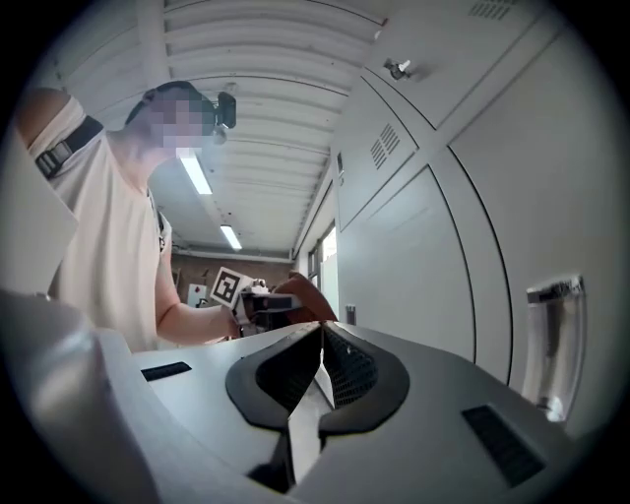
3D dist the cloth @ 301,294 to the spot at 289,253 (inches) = 171.9
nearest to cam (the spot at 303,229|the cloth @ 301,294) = cloth @ 301,294
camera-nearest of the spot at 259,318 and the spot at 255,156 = spot at 259,318
